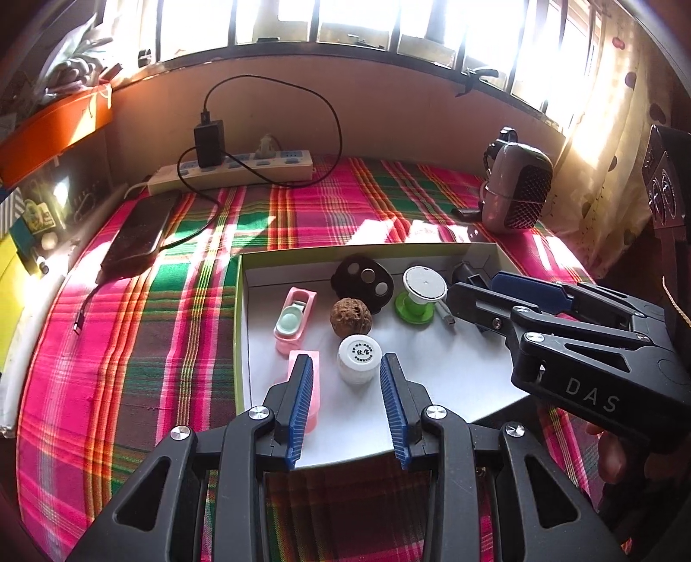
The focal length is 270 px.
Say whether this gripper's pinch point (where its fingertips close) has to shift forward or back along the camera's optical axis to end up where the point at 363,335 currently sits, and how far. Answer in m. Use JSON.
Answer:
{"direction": "forward", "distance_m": 0.035}

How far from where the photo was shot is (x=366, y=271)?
0.192 m

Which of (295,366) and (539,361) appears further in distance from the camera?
(295,366)

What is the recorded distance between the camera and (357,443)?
0.445 ft

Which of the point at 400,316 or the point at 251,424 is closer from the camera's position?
the point at 251,424

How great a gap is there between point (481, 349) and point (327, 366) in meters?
0.121

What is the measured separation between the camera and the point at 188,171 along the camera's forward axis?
311 mm

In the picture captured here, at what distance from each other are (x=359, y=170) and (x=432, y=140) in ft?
0.603

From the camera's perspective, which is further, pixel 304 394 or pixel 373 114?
pixel 373 114

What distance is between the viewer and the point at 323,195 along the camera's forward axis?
1.078 feet

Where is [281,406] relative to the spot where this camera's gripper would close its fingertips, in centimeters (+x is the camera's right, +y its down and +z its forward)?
(-2.1, 0.3, -4.9)

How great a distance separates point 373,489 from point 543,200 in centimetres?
40.0

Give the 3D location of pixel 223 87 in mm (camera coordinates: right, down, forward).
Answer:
(-200, -341, 306)

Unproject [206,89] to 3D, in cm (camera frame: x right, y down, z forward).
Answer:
(-23.0, -33.8, 29.9)

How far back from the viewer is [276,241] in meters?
0.250

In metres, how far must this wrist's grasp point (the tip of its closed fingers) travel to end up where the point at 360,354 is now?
0.027

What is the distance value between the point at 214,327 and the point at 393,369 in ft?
0.450

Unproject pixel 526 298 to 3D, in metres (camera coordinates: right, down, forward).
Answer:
(0.115, 0.003, 0.141)

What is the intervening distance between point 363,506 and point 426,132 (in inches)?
21.81

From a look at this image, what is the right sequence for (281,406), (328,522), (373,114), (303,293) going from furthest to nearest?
(373,114)
(303,293)
(328,522)
(281,406)

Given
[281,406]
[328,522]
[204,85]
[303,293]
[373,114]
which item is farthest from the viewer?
[373,114]

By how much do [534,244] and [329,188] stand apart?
31.9 centimetres

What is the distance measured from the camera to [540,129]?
0.426m

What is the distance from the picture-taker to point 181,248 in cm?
23.1

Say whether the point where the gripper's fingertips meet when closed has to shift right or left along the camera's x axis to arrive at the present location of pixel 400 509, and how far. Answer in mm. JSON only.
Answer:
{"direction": "right", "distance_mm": 31}

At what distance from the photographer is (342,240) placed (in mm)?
262

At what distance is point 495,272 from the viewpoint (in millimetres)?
239
